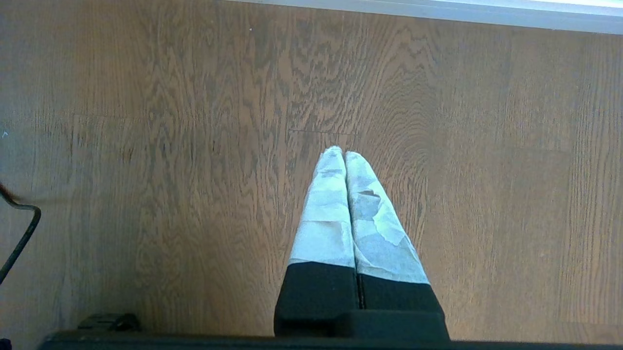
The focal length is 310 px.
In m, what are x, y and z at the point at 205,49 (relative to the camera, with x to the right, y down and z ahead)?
(-0.195, -0.227, 0.563)

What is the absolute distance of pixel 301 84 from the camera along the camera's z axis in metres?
0.567

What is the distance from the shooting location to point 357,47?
564 millimetres

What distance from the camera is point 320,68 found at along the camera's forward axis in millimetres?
566

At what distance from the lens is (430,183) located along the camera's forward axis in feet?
1.901

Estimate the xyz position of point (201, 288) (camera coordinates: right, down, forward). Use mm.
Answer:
(-209, 210, 582)

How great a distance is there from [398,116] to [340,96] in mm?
111

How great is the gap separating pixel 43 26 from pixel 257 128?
1.381 ft

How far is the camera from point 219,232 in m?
0.578

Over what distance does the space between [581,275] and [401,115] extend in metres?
0.468

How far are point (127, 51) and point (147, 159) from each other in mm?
197

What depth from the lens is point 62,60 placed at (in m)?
0.559

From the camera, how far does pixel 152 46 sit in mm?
561

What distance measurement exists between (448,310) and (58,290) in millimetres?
734

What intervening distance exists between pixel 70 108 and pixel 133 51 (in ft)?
0.509

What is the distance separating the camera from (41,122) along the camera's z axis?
1.850ft

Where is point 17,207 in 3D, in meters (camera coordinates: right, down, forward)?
(-0.542, 0.060, 0.570)

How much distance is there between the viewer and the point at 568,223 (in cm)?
59.1
